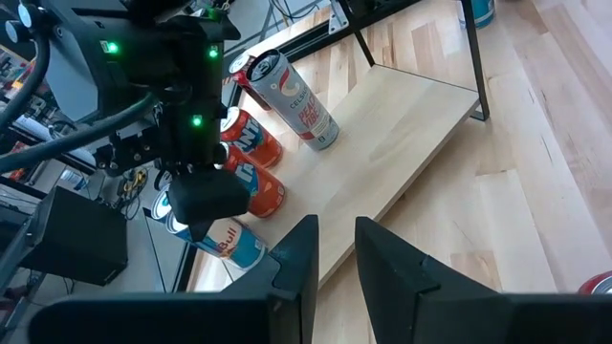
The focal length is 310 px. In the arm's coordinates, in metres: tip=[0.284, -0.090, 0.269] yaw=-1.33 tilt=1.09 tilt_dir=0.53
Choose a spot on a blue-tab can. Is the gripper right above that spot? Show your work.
Blue-tab can: pixel (230, 243)
Going straight down, the gripper lands: below the image
Offset right in the image ≈ -0.209 m
Offset up in the image ≈ 0.112 m
Image right, in the arm's axes = (cos(yaw), sin(yaw)) = (cos(-1.33), sin(-1.33)) = (0.238, -0.971)
Image up, in the arm's axes = (-sin(yaw), cos(yaw)) = (0.971, 0.238)
Move = offset right * image right + offset up * image up = -0.209 * (0.238, -0.971) + 0.112 * (0.971, 0.238) = (0.059, 0.230) m
Target = tip + move = (0.284, -0.090) + (0.059, 0.230) = (0.343, 0.140) m
Distance to move = sqrt(0.059^2 + 0.230^2) = 0.237 m
Lined up (within 0.02 m)? 0.237 >= 0.02, so no
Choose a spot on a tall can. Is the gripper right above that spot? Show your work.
Tall can: pixel (277, 81)
Going straight down, the gripper lands: below the image
Offset right in the image ≈ -0.107 m
Offset up in the image ≈ 0.274 m
Image right, in the arm's axes = (cos(yaw), sin(yaw)) = (cos(-1.33), sin(-1.33)) = (0.238, -0.971)
Image up, in the arm's axes = (-sin(yaw), cos(yaw)) = (0.971, 0.238)
Move = offset right * image right + offset up * image up = -0.107 * (0.238, -0.971) + 0.274 * (0.971, 0.238) = (0.241, 0.169) m
Target = tip + move = (0.284, -0.090) + (0.241, 0.169) = (0.525, 0.079) m
Distance to move = sqrt(0.241^2 + 0.169^2) = 0.294 m
Lined up (within 0.02 m)? 0.294 >= 0.02, so no
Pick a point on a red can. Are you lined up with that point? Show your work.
Red can: pixel (245, 134)
Going straight down, the gripper lands: below the image
Offset right in the image ≈ -0.239 m
Offset up in the image ≈ 0.330 m
Image right, in the arm's axes = (cos(yaw), sin(yaw)) = (cos(-1.33), sin(-1.33)) = (0.238, -0.971)
Image up, in the arm's axes = (-sin(yaw), cos(yaw)) = (0.971, 0.238)
Move = offset right * image right + offset up * image up = -0.239 * (0.238, -0.971) + 0.330 * (0.971, 0.238) = (0.264, 0.311) m
Target = tip + move = (0.284, -0.090) + (0.264, 0.311) = (0.548, 0.221) m
Distance to move = sqrt(0.264^2 + 0.311^2) = 0.408 m
Lined up (within 0.02 m)? 0.408 >= 0.02, so no
